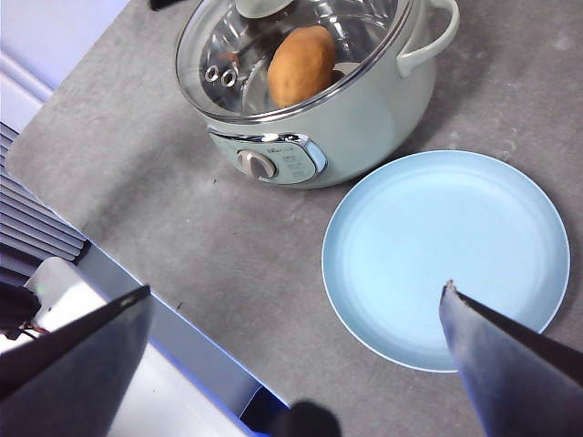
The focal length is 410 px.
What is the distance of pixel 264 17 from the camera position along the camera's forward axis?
46.9cm

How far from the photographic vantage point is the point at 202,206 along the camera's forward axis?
0.51m

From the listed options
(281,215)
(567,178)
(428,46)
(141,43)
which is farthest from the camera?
(141,43)

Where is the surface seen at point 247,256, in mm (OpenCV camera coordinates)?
(-57, 43, 454)

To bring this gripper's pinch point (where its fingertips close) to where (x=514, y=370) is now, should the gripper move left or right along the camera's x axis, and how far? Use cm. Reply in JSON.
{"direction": "right", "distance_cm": 5.0}

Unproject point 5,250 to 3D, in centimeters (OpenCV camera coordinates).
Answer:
(-103.2, 11.8, 144.7)

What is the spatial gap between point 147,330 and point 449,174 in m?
0.34

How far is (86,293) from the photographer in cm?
57.4

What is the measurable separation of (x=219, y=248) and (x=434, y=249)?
0.24 meters

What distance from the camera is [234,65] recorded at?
0.47m

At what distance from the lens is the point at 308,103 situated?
0.33m

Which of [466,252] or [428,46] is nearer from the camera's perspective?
[428,46]

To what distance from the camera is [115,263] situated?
0.55m

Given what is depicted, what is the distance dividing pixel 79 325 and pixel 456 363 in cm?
10.3

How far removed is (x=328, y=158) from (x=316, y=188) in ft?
0.27

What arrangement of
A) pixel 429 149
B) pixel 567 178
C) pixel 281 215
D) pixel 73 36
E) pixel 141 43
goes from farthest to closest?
pixel 73 36, pixel 141 43, pixel 281 215, pixel 429 149, pixel 567 178

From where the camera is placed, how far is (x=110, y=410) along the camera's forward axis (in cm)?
10.5

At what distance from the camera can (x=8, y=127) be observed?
135.7 centimetres

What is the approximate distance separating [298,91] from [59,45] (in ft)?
4.17

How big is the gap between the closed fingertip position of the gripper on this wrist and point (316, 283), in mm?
278

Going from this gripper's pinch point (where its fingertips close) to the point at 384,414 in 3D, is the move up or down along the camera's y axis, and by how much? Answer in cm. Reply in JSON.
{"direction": "down", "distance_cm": 13.5}

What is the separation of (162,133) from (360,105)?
36.0 cm

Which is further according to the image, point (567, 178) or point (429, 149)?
point (429, 149)

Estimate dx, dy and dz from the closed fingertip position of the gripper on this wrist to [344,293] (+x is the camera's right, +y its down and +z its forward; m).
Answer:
(0.043, 0.045, 0.247)

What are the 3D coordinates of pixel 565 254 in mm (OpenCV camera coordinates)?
(203, 28, 314)

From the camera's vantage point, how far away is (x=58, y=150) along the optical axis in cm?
68.7

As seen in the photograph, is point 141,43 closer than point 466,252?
No
